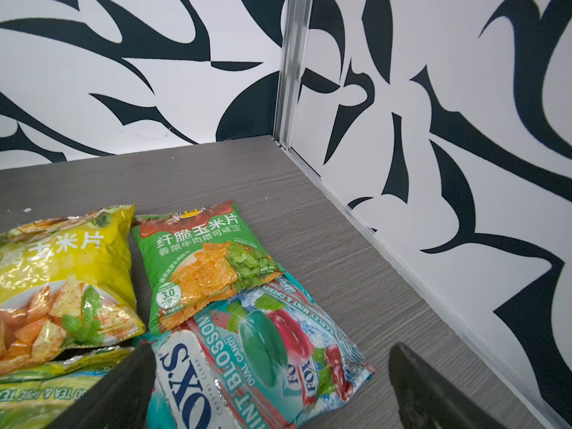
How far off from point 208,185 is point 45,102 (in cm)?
26.9

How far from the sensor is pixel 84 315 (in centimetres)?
18.1

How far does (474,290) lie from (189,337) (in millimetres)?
322

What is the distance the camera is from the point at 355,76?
37.8cm

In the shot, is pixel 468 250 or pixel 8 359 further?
pixel 468 250

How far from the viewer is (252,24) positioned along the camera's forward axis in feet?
1.410

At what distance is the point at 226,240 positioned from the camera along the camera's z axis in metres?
0.248

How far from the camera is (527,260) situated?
0.826ft

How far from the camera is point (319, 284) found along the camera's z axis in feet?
0.899

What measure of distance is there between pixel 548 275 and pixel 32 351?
0.447m

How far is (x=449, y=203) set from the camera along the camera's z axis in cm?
30.2

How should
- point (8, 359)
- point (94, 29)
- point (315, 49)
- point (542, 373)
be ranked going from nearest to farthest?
point (8, 359)
point (542, 373)
point (94, 29)
point (315, 49)

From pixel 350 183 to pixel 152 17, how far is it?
0.401 meters

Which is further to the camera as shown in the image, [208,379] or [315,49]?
[315,49]

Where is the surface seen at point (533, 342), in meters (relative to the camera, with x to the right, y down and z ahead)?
(0.256, 0.124, 0.261)

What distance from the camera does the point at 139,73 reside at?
38.6 centimetres

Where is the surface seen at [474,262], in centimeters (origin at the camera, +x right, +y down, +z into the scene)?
(22.0, 5.3, 29.2)

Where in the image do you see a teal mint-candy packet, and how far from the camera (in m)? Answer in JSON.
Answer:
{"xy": [268, 345], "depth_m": 0.188}
